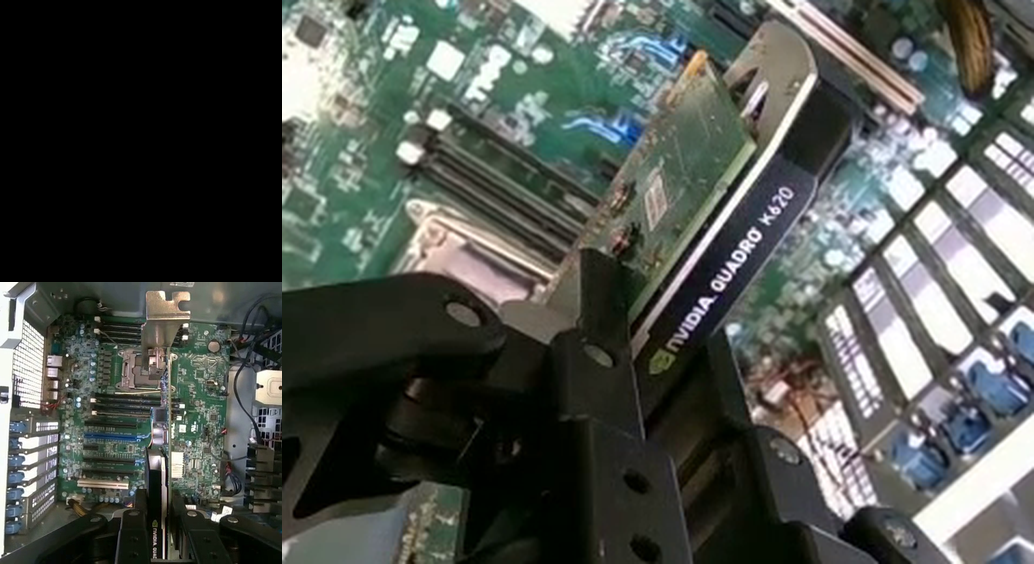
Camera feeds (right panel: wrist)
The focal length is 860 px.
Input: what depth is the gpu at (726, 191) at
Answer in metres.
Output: approximately 0.133 metres
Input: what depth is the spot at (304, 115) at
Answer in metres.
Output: approximately 0.377 metres
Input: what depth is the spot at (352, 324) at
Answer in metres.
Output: approximately 0.094 metres
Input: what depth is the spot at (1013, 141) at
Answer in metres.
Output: approximately 0.368 metres
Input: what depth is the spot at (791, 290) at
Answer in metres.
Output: approximately 0.421 metres
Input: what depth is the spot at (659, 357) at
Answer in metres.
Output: approximately 0.134 metres
